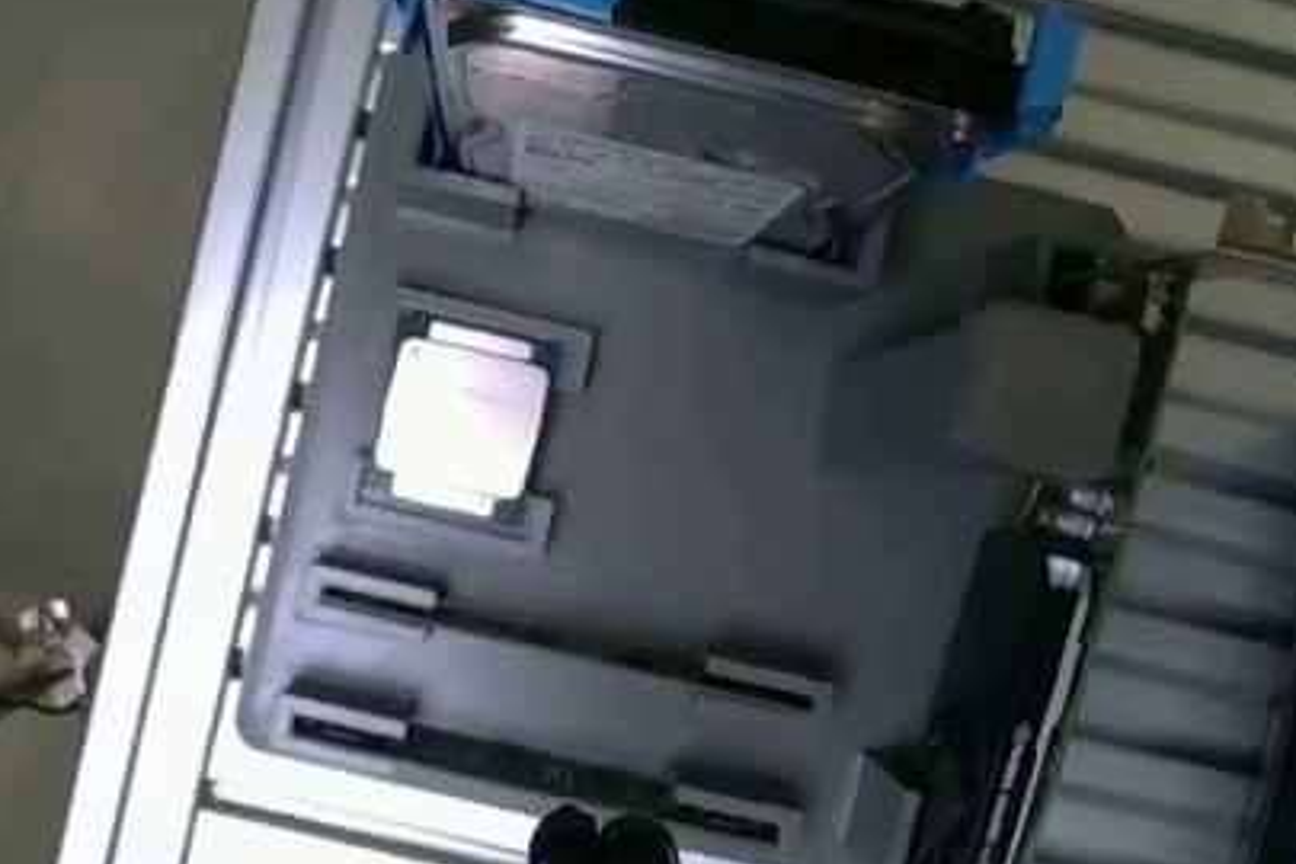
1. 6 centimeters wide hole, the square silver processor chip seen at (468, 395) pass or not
Yes
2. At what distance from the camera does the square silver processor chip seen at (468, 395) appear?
34.3 centimeters
